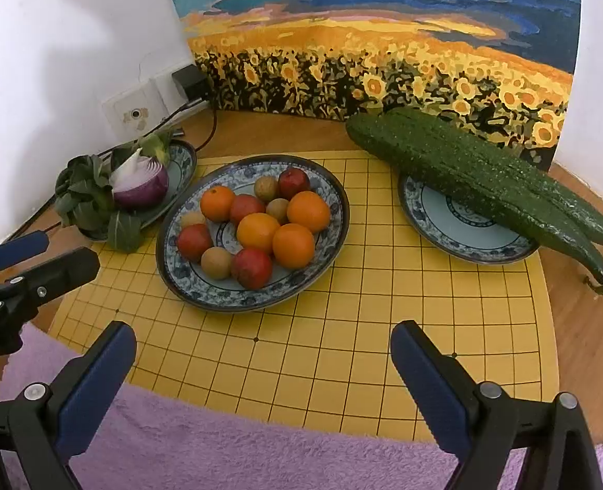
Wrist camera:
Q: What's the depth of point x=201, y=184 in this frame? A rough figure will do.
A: ~13 in.
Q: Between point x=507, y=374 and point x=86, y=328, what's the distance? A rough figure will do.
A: ~14 in.
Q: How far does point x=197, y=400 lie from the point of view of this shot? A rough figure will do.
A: ~8 in.
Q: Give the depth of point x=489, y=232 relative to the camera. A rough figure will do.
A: ~9 in.
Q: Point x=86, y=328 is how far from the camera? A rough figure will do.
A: ~10 in.
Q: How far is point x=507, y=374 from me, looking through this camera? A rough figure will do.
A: ~7 in.
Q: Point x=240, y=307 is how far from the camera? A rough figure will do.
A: ~9 in.
